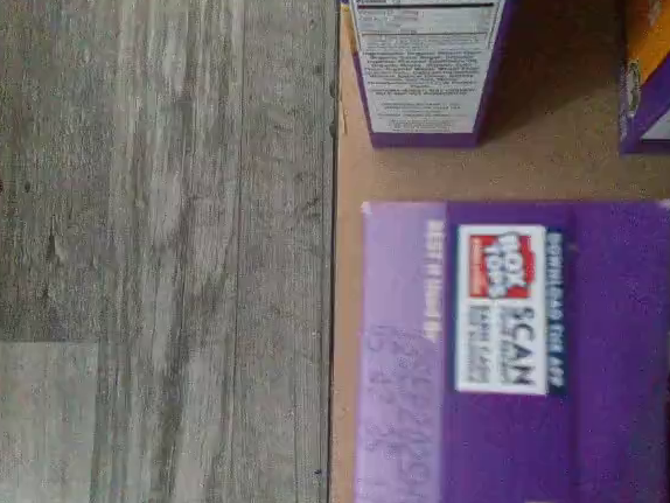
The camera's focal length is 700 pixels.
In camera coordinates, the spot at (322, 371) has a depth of 0.37 meters.
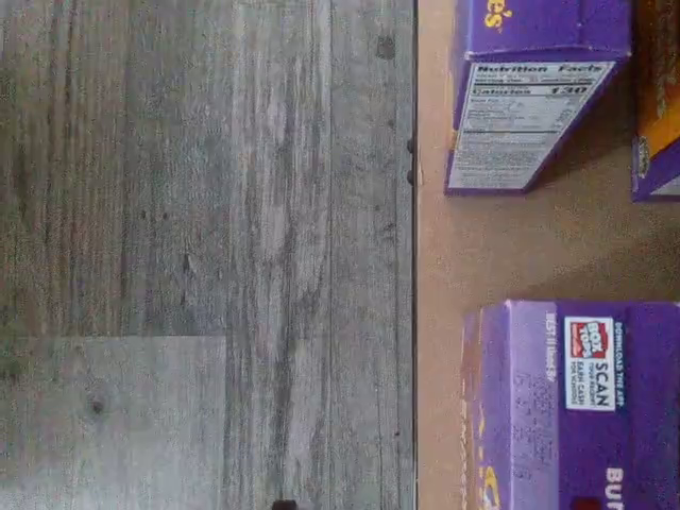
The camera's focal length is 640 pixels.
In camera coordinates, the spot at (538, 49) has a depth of 0.18 meters.
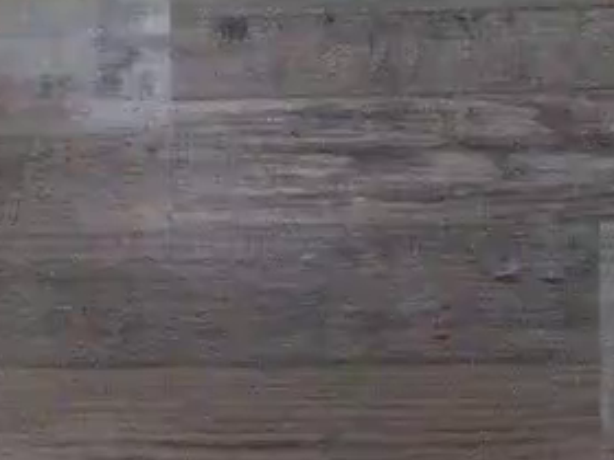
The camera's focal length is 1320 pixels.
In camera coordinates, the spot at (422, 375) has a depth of 0.76 meters.
